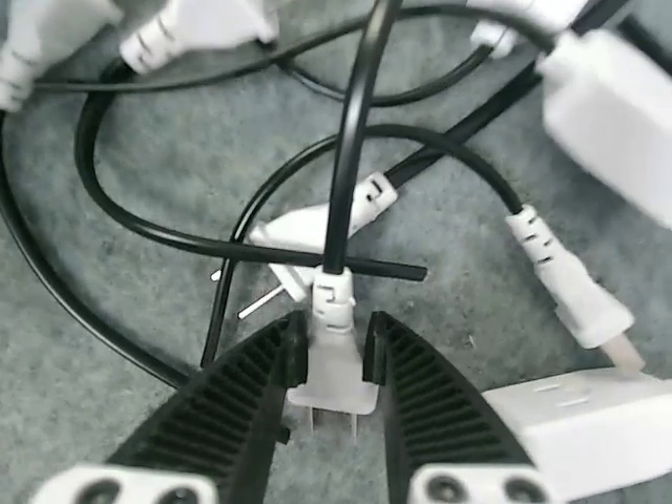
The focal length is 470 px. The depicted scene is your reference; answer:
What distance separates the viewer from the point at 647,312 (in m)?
0.142

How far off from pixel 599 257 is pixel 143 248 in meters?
0.129

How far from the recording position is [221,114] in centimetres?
12.3

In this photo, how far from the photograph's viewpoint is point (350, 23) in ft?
0.386

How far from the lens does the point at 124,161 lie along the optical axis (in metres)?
0.122

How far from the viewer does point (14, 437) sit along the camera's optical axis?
132 millimetres

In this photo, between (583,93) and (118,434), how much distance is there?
0.150m

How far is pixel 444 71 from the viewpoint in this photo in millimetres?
130

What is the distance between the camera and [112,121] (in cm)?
12.2

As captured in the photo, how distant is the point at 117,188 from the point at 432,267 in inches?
3.47

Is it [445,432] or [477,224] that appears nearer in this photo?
[445,432]

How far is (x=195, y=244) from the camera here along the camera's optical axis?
0.370 feet

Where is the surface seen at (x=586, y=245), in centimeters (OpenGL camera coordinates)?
(7.0, 0.2, -13.9)

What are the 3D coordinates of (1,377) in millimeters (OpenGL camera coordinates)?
(-95, -34, -129)

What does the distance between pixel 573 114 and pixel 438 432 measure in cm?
7.9

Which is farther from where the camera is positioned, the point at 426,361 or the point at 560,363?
the point at 560,363

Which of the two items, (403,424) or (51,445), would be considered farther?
(51,445)

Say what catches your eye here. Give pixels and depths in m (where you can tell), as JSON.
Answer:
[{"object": "grey worktop", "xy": [452, 285], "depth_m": 0.139}, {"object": "black cable", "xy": [352, 138]}, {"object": "white held plug", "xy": [334, 372], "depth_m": 0.123}, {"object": "white outlet block", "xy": [588, 421], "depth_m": 0.113}]
